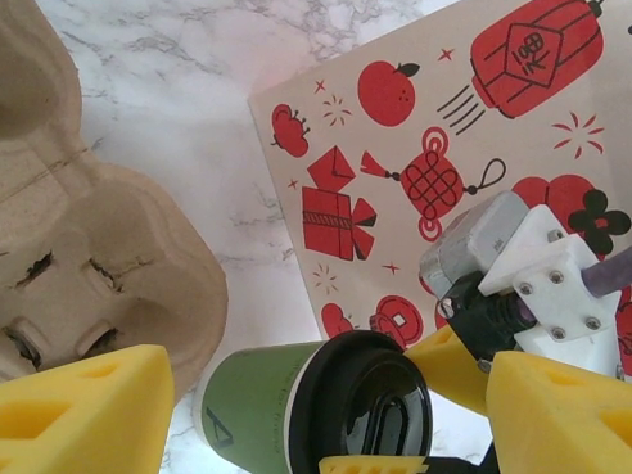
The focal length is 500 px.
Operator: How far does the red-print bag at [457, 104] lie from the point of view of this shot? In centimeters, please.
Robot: approximately 25.7 cm
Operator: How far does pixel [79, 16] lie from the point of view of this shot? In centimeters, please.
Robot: approximately 27.7 cm
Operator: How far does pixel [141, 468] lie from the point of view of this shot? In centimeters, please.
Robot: approximately 8.4 cm
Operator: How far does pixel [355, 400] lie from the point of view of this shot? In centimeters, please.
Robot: approximately 22.3 cm
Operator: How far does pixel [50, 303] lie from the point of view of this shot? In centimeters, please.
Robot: approximately 22.4 cm
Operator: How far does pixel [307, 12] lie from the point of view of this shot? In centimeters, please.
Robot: approximately 41.1 cm
